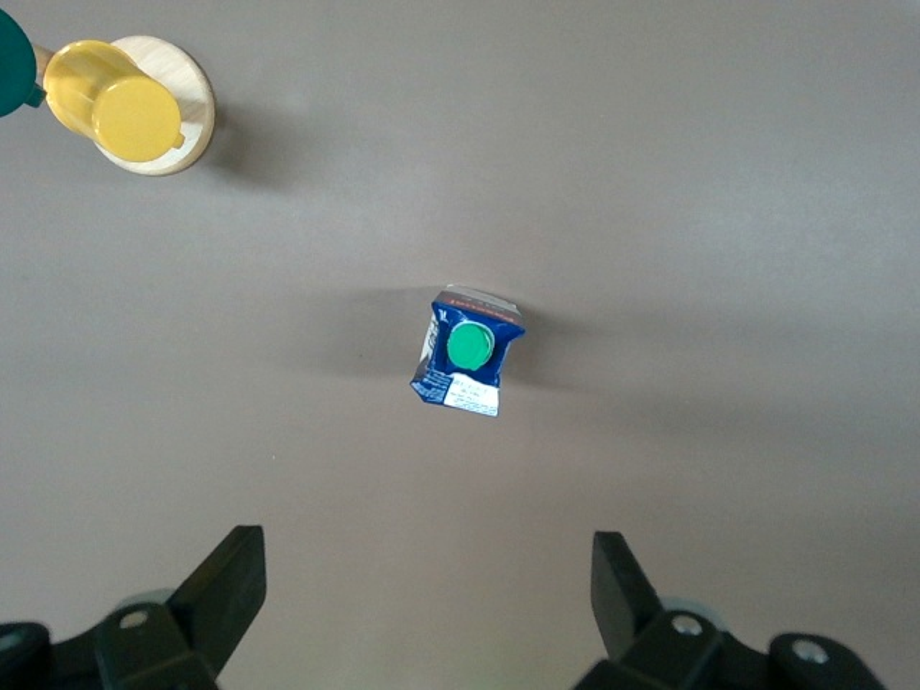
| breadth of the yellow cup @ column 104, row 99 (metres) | 0.066 |
